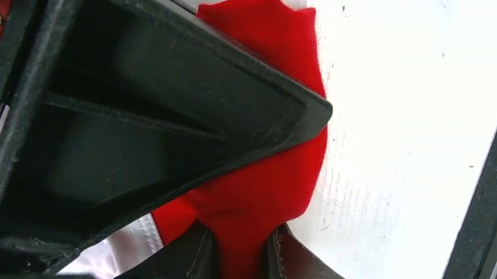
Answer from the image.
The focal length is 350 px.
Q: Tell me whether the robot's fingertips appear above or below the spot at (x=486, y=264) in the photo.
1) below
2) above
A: 2
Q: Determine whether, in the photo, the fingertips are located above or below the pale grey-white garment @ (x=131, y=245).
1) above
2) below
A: 1
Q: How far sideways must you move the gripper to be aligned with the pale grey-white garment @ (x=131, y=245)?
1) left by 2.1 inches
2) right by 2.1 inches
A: 1
